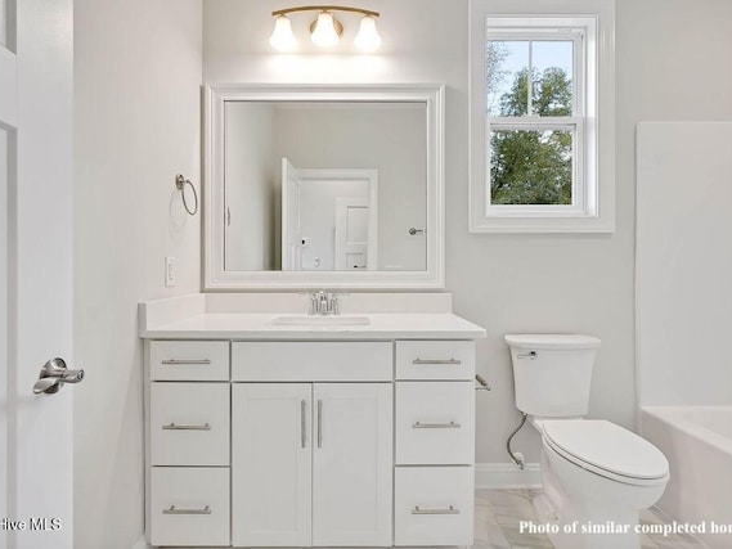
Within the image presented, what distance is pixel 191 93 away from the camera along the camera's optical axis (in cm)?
215

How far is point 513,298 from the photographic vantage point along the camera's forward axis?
2.34 m

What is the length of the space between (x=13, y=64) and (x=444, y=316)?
1.80 metres

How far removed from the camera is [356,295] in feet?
7.57

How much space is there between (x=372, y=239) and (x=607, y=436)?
1253 millimetres

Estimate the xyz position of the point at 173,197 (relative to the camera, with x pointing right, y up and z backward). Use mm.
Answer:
(-780, 312, -1941)

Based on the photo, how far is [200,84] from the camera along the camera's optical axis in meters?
2.27

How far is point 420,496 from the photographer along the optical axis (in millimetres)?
1714

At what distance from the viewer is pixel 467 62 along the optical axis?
7.62 ft

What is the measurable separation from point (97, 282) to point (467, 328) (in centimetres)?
123

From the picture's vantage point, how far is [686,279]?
2.32 meters

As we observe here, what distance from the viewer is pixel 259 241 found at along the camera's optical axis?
232 centimetres

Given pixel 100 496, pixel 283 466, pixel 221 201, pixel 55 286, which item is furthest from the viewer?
pixel 221 201

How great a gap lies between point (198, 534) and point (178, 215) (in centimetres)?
122

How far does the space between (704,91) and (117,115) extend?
2.56 meters

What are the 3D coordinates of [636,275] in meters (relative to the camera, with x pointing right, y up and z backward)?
(1.28, -0.01, -2.34)

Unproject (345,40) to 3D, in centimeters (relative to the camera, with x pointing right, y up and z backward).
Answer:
(-10, 112, -232)

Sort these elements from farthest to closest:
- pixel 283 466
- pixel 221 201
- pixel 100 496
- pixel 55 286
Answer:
pixel 221 201
pixel 283 466
pixel 100 496
pixel 55 286

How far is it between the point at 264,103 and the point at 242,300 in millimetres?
946

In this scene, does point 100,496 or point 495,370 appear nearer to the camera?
point 100,496

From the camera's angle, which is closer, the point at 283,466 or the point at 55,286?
the point at 55,286

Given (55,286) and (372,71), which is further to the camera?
(372,71)

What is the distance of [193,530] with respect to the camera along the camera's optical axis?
1694mm
